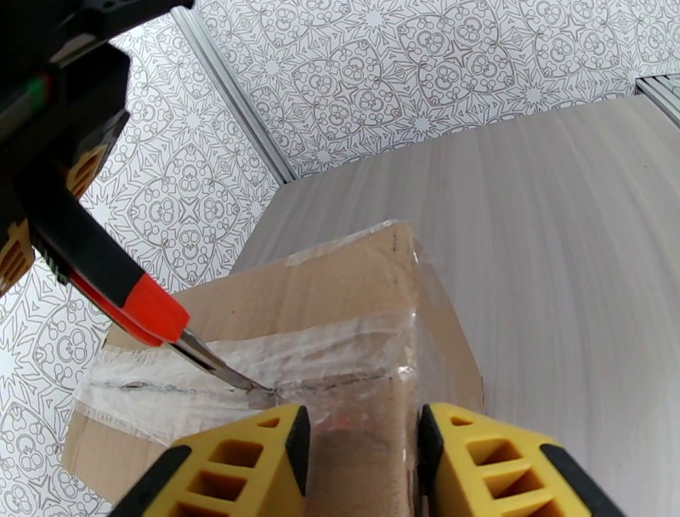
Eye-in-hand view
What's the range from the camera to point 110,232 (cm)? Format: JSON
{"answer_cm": 38.5}
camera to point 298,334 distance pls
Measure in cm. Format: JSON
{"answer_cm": 12.4}
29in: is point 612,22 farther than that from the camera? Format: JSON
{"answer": false}
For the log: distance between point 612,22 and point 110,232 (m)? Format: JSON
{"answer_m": 0.823}
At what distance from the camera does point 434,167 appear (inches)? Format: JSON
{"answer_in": 19.0}
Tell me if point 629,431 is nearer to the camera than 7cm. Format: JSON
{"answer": false}
